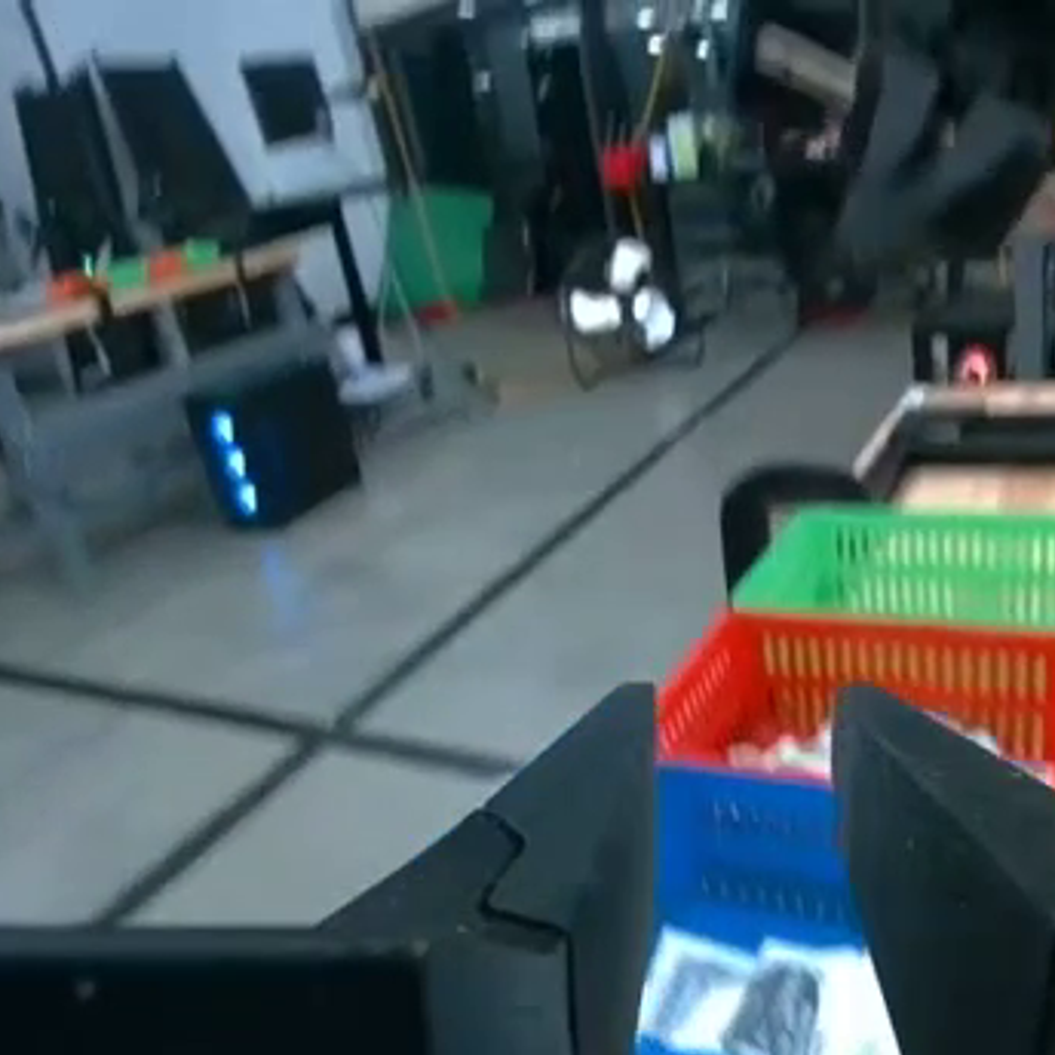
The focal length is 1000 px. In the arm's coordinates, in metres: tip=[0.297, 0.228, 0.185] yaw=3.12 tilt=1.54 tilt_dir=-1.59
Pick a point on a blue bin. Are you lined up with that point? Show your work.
Blue bin: at (752, 863)
Going straight down, the gripper lands: below the picture
Error right in the picture: about -0.014 m
Error up in the picture: about 0.188 m
Picture right, in the arm's axes = (cos(yaw), sin(yaw)) = (cos(3.12), sin(3.12)) = (-1.000, 0.022)
Picture up, in the arm's axes = (-sin(yaw), cos(yaw)) = (-0.022, -1.000)
Move = error right * picture right + error up * picture up = -0.014 * (-1.000, 0.022) + 0.188 * (-0.022, -1.000) = (0.010, -0.188) m
Goal = tip + move = (0.297, 0.228) + (0.010, -0.188) = (0.307, 0.040) m
Distance to move = sqrt(0.010^2 + (-0.188)^2) = 0.188 m
Lined up (within 0.02 m)? 0.188 >= 0.02, so no
